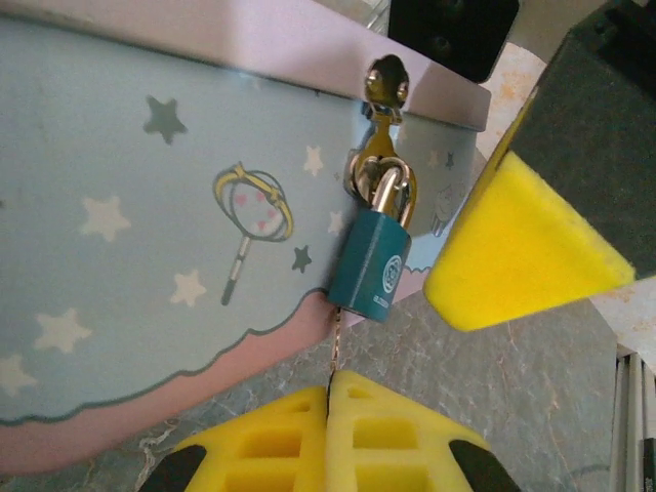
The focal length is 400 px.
[INFO] viewer distance to the light-blue star-printed tin box: 6.2 cm
[INFO] the padlock seen at (370, 267)–the light-blue star-printed tin box seen at (158, 120) distance: 5.4 cm
[INFO] the padlock max extent: 3.8 cm
